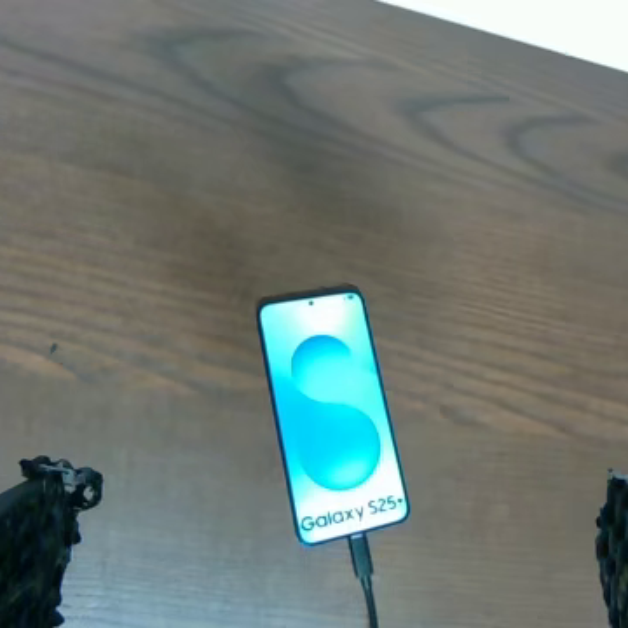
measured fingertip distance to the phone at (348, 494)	28.1 centimeters
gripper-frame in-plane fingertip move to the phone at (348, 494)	0.1 centimeters to the right, 19.2 centimeters down
